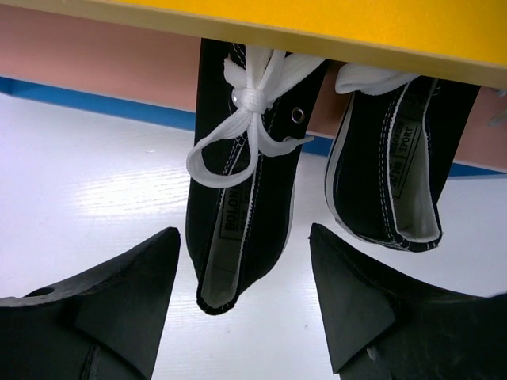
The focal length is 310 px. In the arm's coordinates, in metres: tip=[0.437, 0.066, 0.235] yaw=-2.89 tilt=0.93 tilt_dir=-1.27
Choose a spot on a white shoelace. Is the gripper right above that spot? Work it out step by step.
White shoelace: at (272, 73)
Spot straight below the gripper: (244, 232)
Error right in the image ≈ 0.016 m
Error up in the image ≈ 0.063 m
Image right, in the arm's axes = (cos(yaw), sin(yaw)) = (cos(-2.89), sin(-2.89)) = (-0.969, -0.249)
Image up, in the arm's axes = (-sin(yaw), cos(yaw)) = (0.249, -0.969)
Move = error right × image right + error up × image up = 0.016 × (-0.969, -0.249) + 0.063 × (0.249, -0.969) = (0.000, -0.065) m
Goal = tip + move = (0.437, 0.066) + (0.000, -0.065) = (0.437, 0.001) m
Distance to move = √(0.000² + (-0.065)²) = 0.065 m
Lined up (within 0.02 m)? 0.065 ≥ 0.02, so no
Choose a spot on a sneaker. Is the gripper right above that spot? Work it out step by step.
Sneaker: at (254, 108)
Spot straight below the gripper: (244, 232)
Error right in the image ≈ 0.009 m
Error up in the image ≈ 0.049 m
Image right, in the arm's axes = (cos(yaw), sin(yaw)) = (cos(-2.89), sin(-2.89)) = (-0.969, -0.249)
Image up, in the arm's axes = (-sin(yaw), cos(yaw)) = (0.249, -0.969)
Move = error right × image right + error up × image up = 0.009 × (-0.969, -0.249) + 0.049 × (0.249, -0.969) = (0.003, -0.050) m
Goal = tip + move = (0.437, 0.066) + (0.003, -0.050) = (0.440, 0.016) m
Distance to move = √(0.003² + (-0.050)²) = 0.050 m
Lined up (within 0.02 m)? 0.050 ≥ 0.02, so no
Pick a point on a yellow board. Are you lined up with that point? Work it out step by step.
Yellow board: at (442, 39)
Spot straight below the gripper: (244, 232)
Error right in the image ≈ 0.057 m
Error up in the image ≈ 0.050 m
Image right, in the arm's axes = (cos(yaw), sin(yaw)) = (cos(-2.89), sin(-2.89)) = (-0.969, -0.249)
Image up, in the arm's axes = (-sin(yaw), cos(yaw)) = (0.249, -0.969)
Move = error right × image right + error up × image up = 0.057 × (-0.969, -0.249) + 0.050 × (0.249, -0.969) = (-0.043, -0.063) m
Goal = tip + move = (0.437, 0.066) + (-0.043, -0.063) = (0.394, 0.003) m
Distance to move = √((-0.043)² + (-0.063)²) = 0.076 m
Lined up (within 0.02 m)? 0.076 ≥ 0.02, so no
